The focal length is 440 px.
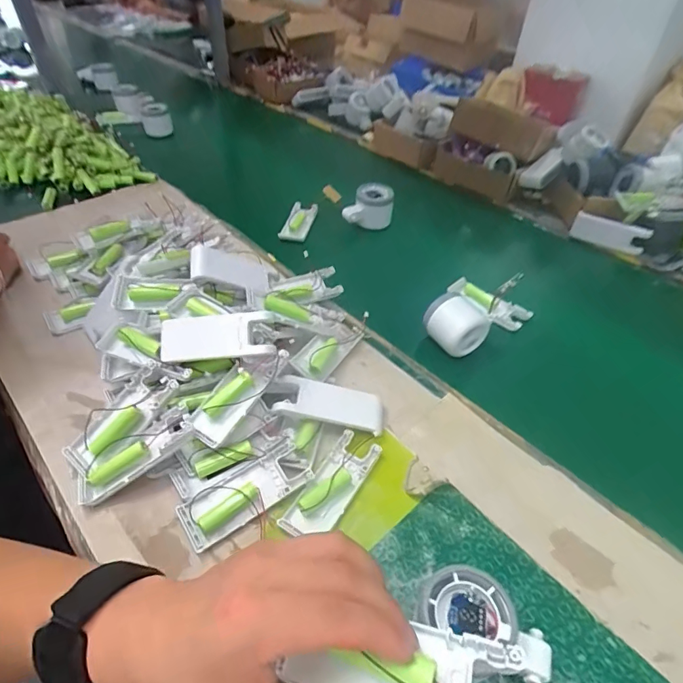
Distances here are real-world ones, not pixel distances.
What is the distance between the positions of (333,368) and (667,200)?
58.0cm

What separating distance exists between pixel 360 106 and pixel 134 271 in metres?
0.72

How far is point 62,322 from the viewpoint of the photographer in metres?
0.52

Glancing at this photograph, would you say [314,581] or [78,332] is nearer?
[314,581]

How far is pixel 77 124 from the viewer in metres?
0.85

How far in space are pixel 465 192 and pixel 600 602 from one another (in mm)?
726

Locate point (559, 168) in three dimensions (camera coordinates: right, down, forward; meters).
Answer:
(0.368, -0.293, 0.750)

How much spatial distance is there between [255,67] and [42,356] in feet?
3.36

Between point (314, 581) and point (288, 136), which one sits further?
point (288, 136)

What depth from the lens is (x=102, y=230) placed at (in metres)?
0.57

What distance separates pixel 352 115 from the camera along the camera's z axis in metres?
1.01

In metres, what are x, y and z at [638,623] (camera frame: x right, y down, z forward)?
(0.210, 0.200, 0.315)

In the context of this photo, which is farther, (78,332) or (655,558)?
(78,332)

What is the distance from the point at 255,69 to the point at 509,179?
0.79 m

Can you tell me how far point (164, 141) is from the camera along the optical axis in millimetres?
1030

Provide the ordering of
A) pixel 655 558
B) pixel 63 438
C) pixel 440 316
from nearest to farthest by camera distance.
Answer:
1. pixel 655 558
2. pixel 63 438
3. pixel 440 316

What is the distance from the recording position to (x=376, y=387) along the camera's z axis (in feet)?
1.53

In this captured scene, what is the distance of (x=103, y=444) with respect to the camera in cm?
37.2

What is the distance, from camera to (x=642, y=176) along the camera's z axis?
68.3 centimetres

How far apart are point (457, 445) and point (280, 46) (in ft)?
4.30

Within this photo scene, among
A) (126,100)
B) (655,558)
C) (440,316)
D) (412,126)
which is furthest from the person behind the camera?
(126,100)

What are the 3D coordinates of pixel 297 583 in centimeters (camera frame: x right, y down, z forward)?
(-1.9, 10.2, 18.8)

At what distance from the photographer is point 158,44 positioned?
1.56m
